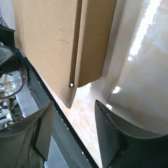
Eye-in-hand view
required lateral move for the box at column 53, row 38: left
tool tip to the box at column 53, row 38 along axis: 3.9 cm
